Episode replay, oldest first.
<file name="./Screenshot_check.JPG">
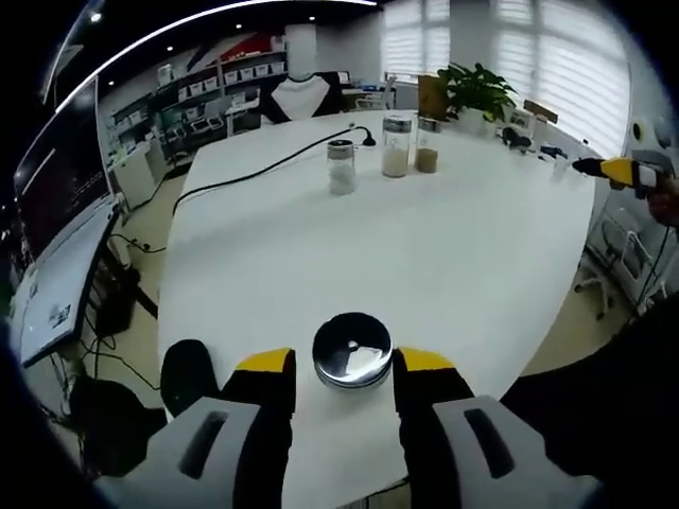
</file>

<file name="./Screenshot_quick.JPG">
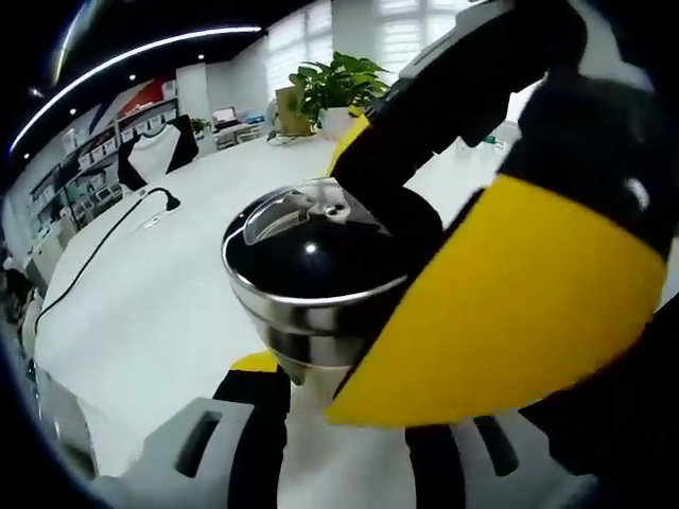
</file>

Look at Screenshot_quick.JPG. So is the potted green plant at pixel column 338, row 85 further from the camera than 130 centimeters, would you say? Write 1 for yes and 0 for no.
0

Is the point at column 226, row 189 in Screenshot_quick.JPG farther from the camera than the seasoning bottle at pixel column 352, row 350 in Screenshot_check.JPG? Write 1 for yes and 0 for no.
1

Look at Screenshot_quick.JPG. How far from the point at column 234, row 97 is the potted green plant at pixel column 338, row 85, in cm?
484.3 centimeters

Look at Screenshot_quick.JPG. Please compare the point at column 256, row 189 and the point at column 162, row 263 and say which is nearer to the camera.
the point at column 162, row 263

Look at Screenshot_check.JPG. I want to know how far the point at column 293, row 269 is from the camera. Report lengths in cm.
26.6 centimeters

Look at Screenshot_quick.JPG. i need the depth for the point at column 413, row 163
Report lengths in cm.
7.6 centimeters

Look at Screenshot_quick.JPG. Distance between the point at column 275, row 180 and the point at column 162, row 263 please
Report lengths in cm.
27.6 centimeters

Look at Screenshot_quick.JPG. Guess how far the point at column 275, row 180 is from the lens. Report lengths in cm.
42.4 centimeters

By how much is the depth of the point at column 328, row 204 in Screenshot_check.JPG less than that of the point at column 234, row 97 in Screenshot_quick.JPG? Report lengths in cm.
325.5 centimeters

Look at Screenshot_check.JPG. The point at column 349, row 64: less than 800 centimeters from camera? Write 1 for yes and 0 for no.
1

